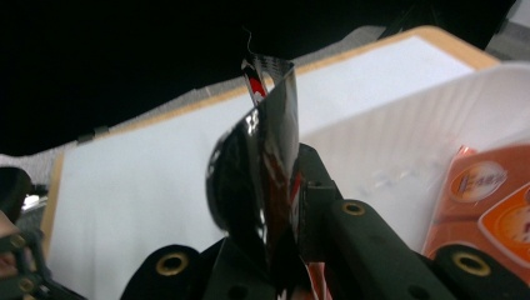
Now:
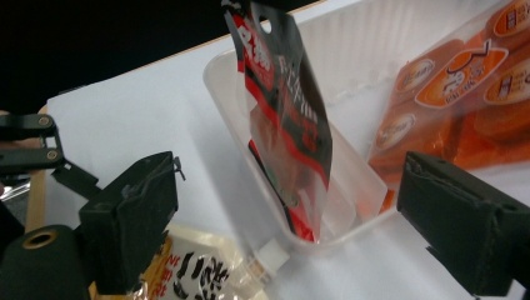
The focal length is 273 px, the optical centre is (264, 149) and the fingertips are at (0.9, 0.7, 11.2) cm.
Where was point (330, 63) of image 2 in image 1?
[371, 155]
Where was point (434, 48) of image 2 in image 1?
[504, 146]
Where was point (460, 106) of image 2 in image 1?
out of view
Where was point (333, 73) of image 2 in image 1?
[373, 163]
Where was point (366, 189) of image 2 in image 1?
out of view
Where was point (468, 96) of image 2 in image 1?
out of view
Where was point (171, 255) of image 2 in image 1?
out of view
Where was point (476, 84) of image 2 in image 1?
out of view
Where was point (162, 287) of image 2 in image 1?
out of view
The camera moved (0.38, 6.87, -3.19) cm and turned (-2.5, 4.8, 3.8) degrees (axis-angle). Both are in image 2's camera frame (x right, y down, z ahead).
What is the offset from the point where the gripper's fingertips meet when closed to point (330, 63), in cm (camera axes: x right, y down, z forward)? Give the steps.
In image 1: (371, 155)
Lens distortion: small
Without the rotation = (371, 155) rotated by (2.5, -4.8, -3.8) degrees = (345, 137)
Shift in y = 137 − 63 = 74 px
Pixels from centre = 137 − 149 = -12 px
Depth = (focal length × move down − pixels from centre × move ahead) ÷ shift = (273 × 6.87 − (-12) × (-3.19)) ÷ 74 = (1875.51 − 38.28) ÷ 74 = 1837.23 ÷ 74 = 24.8 cm
Right of the camera = (x − centre x) × depth ÷ focal length = (330 − 264) × 24.8 ÷ 273 = 6.0 cm
Down from the camera = (y − centre y) × depth ÷ focal length = (63 − 149) × 24.8 ÷ 273 = -7.8 cm
Offset = (right, down, depth) − fingertips = (6.0, -7.8, 24.8) − (0.9, 0.7, 11.2) = (5.1, -8.5, 13.6) cm
Between the fingers? no
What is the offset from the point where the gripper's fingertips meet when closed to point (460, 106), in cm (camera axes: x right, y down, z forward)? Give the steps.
In image 1: out of view, so can't triangulate
Depth ≈ 16.2 cm
Right of the camera ≈ 11.8 cm
Down from the camera ≈ -2.6 cm
Offset = (right, down, depth) − fingertips = (11.8, -2.6, 16.2) − (0.9, 0.7, 11.2) = (10.9, -3.3, 5.0) cm
Between the fingers? no
